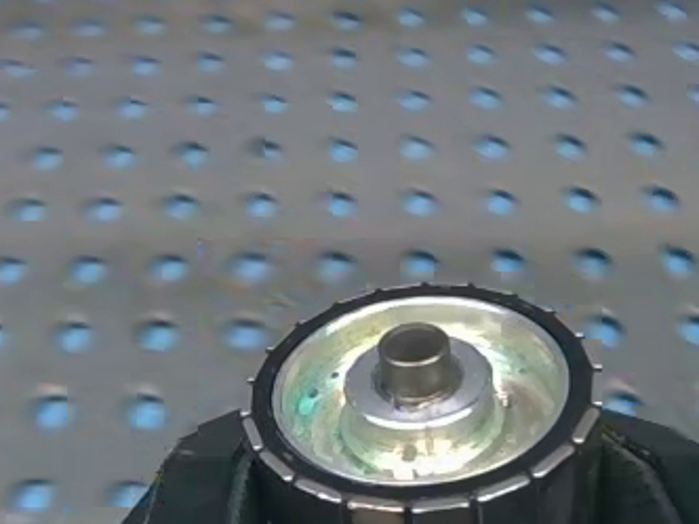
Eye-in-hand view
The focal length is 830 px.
1. Need depth of the metal rollers seen at 415,432 from the camera.
A) 0.8 inches
B) 1.6 inches
C) 3.3 inches
D) 6.7 inches
C
2. Point 337,222 to the metal rollers seen at 415,432, how far?
A) 6.4 inches
B) 3.7 inches
B
3. I need the depth offset of point 32,339 relative to point 493,371, please.
A) 4.8 inches
B) 17.5 inches
C) 9.2 inches
D) 2.5 inches
D
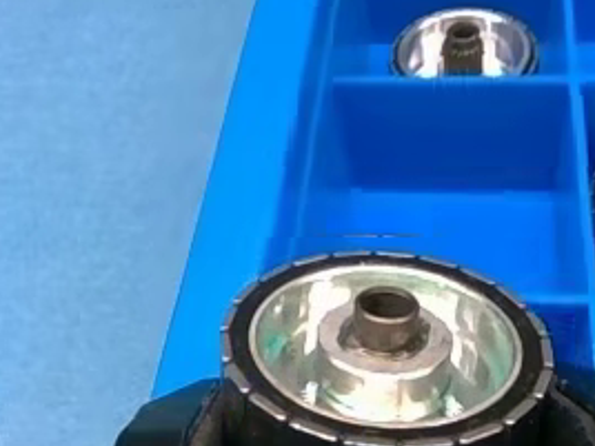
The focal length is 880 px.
4. Need depth of point 236,285 from the camera.
A) 2.8 inches
B) 5.0 inches
B
5. Point 74,147 to the roller seen at 382,407, how far?
A) 13.0 inches
B) 7.1 inches
B
6. I need the depth offset of point 149,291 relative to the roller seen at 382,407, please.
A) 3.0 inches
B) 1.2 inches
C) 4.8 inches
D) 1.9 inches
C
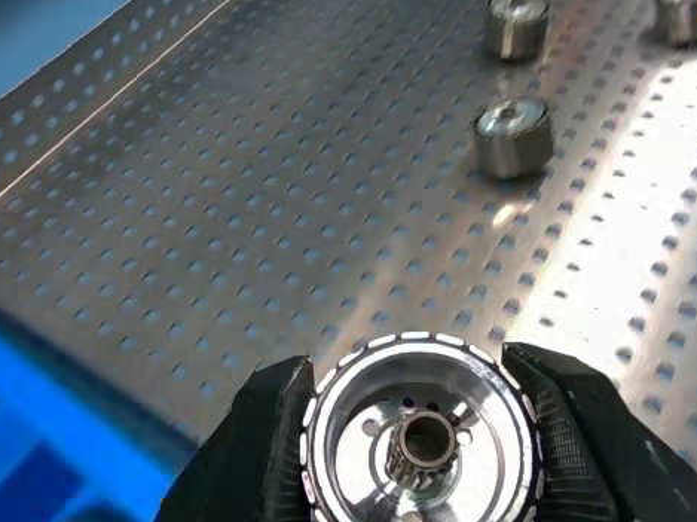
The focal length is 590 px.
7. Need depth of point 124,150 from the camera.
A) 12.9 inches
B) 21.8 inches
C) 4.5 inches
D) 7.6 inches
A
8. The roller seen at 421,454 to point 672,460, how far?
A) 1.4 inches
B) 2.5 inches
A
9. I need the depth offset of point 78,75 relative to the roller seen at 421,454, please.
A) 10.2 inches
B) 19.7 inches
A
